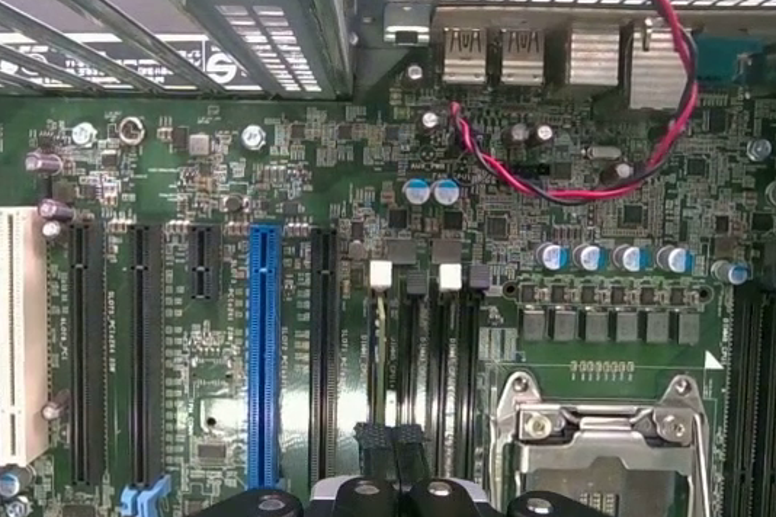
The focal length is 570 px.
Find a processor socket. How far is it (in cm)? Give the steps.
Pixel: (632, 461)
Endpoints: (490, 457), (708, 465)
Span in the image = √((708 - 490)² + (465 - 457)²) = 218 px
Actual span ≈ 7.4 cm
Depth = focal length × actual span / span in the image = 570 × 7.4 / 218 = 19.3 cm
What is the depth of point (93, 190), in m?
0.20
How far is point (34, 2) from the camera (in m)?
0.10
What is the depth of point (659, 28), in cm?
16.2
